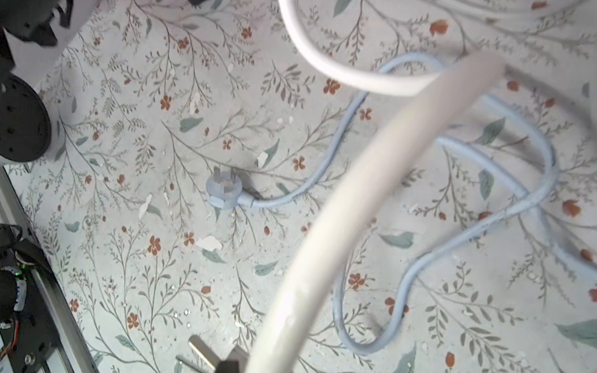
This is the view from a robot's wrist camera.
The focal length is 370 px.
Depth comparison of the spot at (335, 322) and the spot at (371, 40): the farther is the spot at (371, 40).
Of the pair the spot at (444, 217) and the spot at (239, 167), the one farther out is the spot at (239, 167).
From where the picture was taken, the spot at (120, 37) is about 499 millimetres away.
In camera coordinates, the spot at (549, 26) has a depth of 327 millimetres.
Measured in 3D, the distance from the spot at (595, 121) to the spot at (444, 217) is 120 millimetres.
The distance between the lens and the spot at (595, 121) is 296 millimetres.
